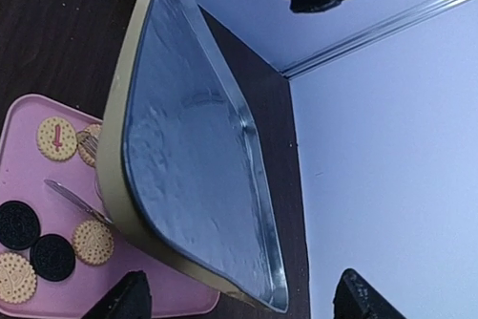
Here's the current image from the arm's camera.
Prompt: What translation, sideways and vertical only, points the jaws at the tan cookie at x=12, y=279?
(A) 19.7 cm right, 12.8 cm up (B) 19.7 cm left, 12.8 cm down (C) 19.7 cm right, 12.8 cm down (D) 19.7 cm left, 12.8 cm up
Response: B

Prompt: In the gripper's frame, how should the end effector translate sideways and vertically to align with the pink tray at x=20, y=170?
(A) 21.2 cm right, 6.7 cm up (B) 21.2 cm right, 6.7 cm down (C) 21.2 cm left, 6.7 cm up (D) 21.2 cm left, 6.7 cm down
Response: D

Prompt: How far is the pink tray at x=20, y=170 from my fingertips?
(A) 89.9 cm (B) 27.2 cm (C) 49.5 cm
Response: B

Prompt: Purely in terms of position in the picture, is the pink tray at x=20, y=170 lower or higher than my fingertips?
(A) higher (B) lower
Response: A

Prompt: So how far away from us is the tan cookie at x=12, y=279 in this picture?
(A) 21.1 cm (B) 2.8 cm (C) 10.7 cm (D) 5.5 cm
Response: A

